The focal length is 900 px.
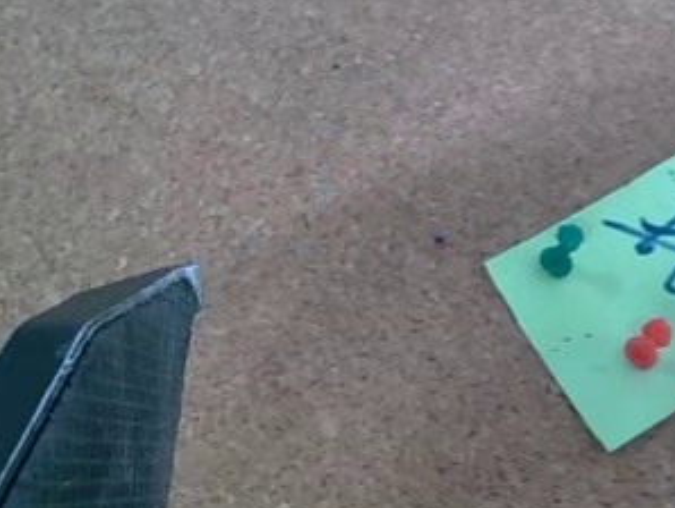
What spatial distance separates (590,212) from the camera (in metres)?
0.21

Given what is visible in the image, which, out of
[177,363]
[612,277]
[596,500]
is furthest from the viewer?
[612,277]

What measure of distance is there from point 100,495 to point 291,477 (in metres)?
0.11

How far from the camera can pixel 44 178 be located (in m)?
0.22

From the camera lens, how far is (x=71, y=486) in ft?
0.23

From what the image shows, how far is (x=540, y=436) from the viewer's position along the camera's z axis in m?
0.18

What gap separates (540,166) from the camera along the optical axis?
21.5cm

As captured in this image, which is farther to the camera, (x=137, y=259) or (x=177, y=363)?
(x=137, y=259)

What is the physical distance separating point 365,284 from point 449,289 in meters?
0.02

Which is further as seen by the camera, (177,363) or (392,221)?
(392,221)

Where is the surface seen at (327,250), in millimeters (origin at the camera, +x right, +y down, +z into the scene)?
(-2, -1, 208)

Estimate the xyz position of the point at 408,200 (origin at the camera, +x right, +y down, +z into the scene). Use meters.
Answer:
(0.017, -0.013, 0.213)

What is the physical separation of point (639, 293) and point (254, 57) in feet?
0.38

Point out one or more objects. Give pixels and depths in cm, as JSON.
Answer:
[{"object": "note", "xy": [662, 280], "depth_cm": 19.8}]

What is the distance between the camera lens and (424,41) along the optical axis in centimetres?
23.6

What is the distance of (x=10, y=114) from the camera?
23.1cm

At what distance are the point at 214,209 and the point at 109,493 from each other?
0.14 metres

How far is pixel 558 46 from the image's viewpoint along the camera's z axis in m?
0.23
